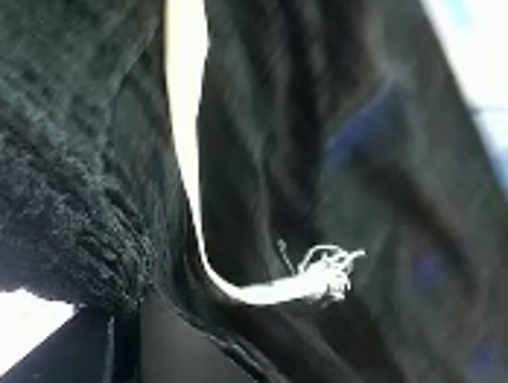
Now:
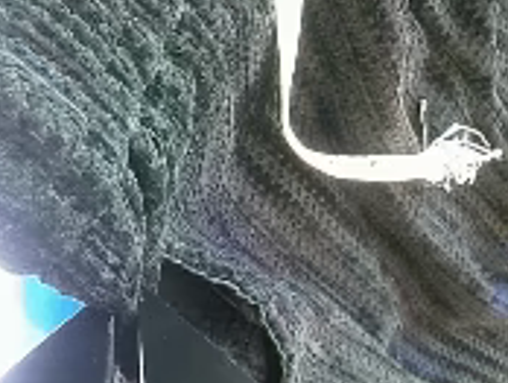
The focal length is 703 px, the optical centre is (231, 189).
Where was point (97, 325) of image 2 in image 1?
on the gripper
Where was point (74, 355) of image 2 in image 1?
on the gripper
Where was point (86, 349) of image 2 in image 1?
on the gripper
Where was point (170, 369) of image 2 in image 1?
on the gripper
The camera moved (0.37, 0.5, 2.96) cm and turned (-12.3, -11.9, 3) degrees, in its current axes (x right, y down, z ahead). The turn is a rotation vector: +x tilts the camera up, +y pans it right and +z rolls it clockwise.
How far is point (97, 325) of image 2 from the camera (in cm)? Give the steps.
Same point in image 1: it moves with the camera, so can't triangulate
Depth ≈ 13.5 cm
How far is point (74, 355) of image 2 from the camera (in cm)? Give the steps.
Same point in image 1: it moves with the camera, so can't triangulate
Depth ≈ 12.1 cm
